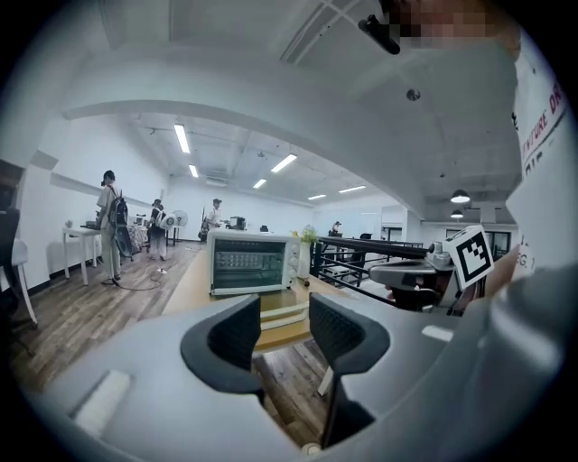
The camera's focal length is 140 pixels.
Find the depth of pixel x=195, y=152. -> 3605 millimeters
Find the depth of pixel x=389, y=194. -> 2923 millimeters
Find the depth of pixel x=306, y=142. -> 1520 millimeters
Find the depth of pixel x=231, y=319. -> 74 millimeters
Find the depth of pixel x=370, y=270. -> 204 millimeters
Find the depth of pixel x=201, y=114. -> 1002 millimeters
